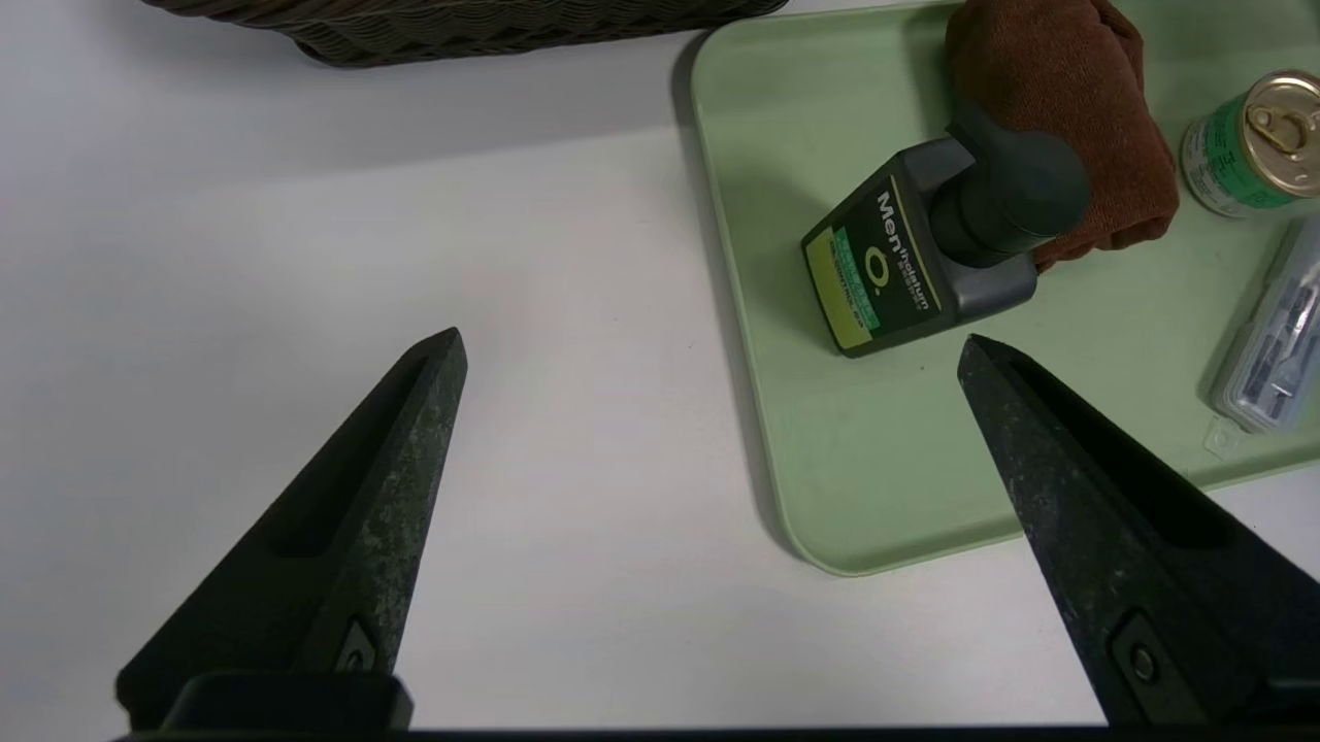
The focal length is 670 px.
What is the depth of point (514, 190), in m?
0.310
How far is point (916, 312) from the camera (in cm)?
23.9
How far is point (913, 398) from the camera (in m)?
0.320
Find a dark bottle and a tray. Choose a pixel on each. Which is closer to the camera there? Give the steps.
Dark bottle: pixel (919, 250), depth ≈ 22.5 cm
Tray: pixel (818, 86), depth ≈ 33.5 cm
Comparison: 22.5 < 33.5
Closer: dark bottle
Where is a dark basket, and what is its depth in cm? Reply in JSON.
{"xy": [355, 32], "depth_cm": 25.9}
